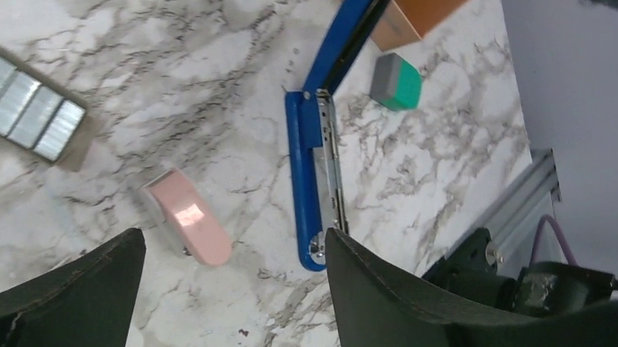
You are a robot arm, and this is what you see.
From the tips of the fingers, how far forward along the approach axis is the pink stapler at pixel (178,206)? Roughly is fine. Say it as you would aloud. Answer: Six centimetres
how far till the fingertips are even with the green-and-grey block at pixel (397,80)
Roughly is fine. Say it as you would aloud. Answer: Twenty-three centimetres
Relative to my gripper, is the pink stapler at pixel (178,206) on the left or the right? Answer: Left
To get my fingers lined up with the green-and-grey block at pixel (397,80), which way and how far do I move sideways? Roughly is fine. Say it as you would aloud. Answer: Right fourteen centimetres
